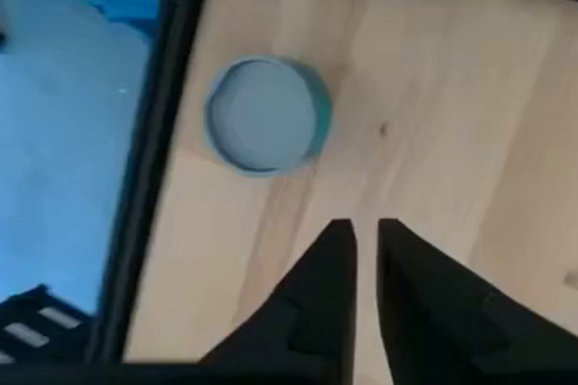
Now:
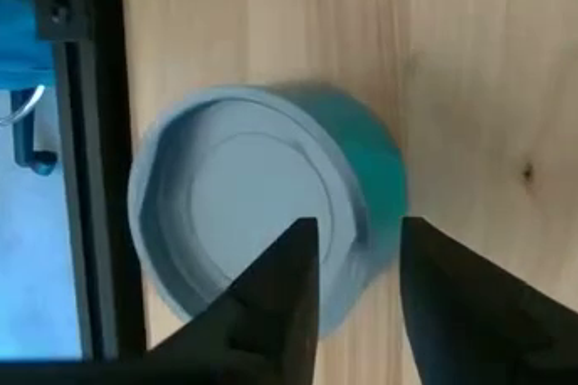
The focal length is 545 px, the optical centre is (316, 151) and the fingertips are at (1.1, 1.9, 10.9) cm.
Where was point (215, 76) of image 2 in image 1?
[252, 44]
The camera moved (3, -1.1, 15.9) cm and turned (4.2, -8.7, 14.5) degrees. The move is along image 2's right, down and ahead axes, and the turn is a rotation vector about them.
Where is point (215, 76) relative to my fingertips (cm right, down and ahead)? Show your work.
In image 1: (252, 44)
Lens distortion: small
Without the rotation = (252, 44) rotated by (-4.2, 8.7, -14.5) degrees = (315, 94)
Disparity in x = 315 - 215 = 100 px
Pixels from centre = 315 - 316 = -1 px
Depth = (focal length * move right - pixels from centre * move ahead) / disparity = (545 * 3 - (-1) * 15.9) / 100 = (1635 - (-15.9)) / 100 = 1650.9 / 100 = 16.5 cm
Right of the camera = (x - centre x) * depth / focal length = (215 - 316) * 16.5 / 545 = -3.1 cm
Down from the camera = (y - centre y) * depth / focal length = (76 - 151) * 16.5 / 545 = -2.3 cm
From the fingertips = (right, down, depth) - fingertips = (-3.1, -2.3, 16.5) - (1.1, 1.9, 10.9) = (-4.2, -4.2, 5.6) cm
Would the fingertips close on that exact spot? no
